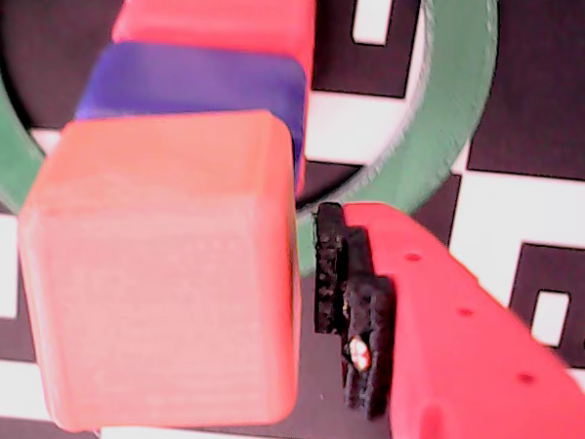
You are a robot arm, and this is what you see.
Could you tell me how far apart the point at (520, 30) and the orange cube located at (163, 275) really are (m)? Roughly 0.131 metres in a straight line.
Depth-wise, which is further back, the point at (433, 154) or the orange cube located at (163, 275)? The point at (433, 154) is further.
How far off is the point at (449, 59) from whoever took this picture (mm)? The camera is 184 millimetres from the point at (449, 59).
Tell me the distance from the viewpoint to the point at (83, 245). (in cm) It's about 10.6 centimetres away.
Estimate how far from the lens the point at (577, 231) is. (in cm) I'd say 19.9 centimetres.
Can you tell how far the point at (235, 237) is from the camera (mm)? About 104 millimetres from the camera.
